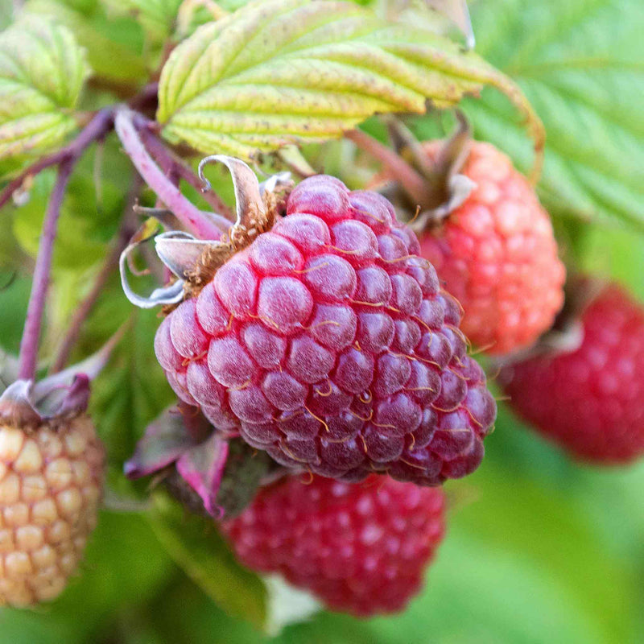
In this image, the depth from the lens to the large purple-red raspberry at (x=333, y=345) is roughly 7.7 cm.
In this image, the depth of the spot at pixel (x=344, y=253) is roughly 7.8 cm.
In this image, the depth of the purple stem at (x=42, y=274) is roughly 9.1 cm.
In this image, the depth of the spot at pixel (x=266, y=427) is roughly 7.9 cm.
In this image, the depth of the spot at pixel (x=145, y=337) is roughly 11.5 cm.
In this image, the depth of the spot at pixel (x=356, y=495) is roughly 11.2 cm.
